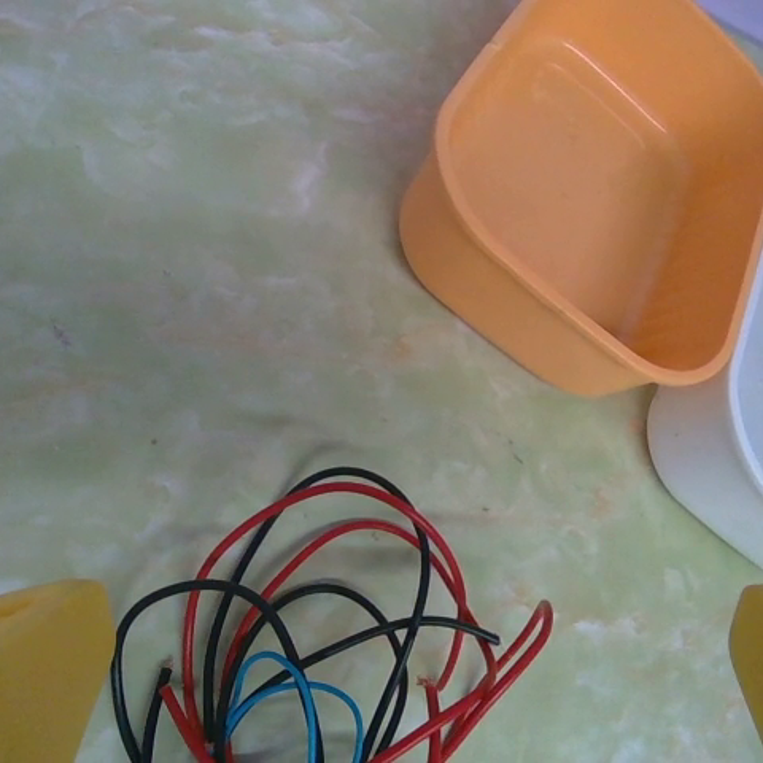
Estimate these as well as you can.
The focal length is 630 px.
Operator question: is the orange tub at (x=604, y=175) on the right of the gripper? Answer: Yes
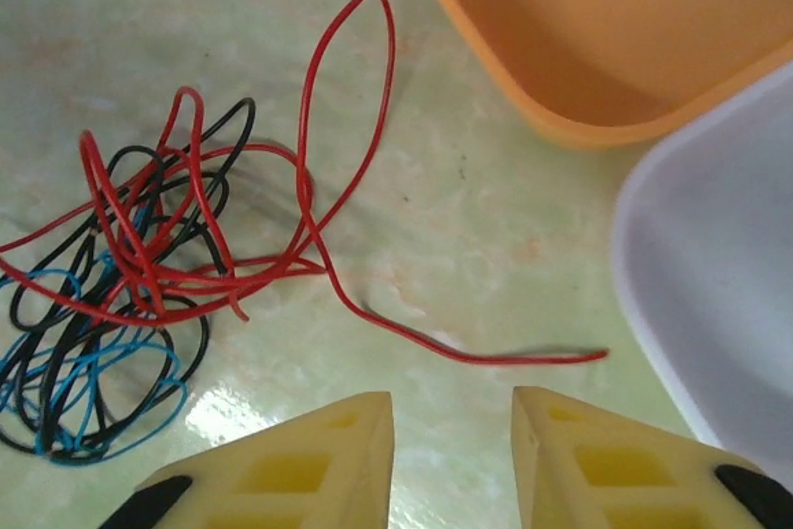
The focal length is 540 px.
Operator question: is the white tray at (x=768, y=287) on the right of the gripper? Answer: Yes
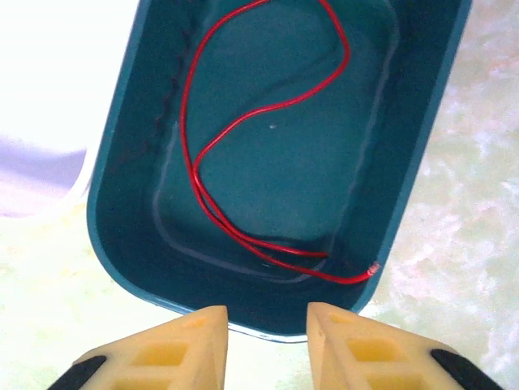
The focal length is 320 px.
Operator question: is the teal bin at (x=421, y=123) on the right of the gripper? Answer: Yes
